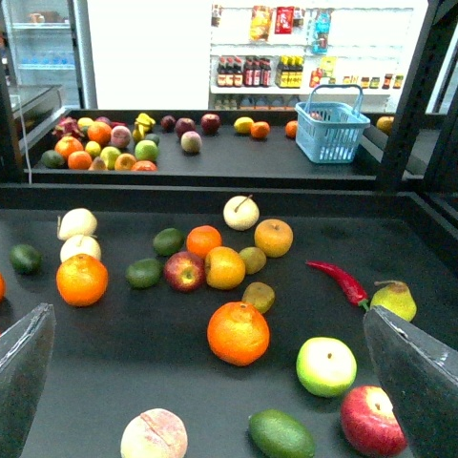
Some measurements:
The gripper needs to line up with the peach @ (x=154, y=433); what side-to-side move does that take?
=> 3.4 centimetres left
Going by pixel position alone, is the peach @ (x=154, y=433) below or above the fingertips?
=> below
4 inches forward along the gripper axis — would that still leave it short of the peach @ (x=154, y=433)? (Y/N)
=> Y
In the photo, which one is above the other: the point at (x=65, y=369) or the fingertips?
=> the fingertips
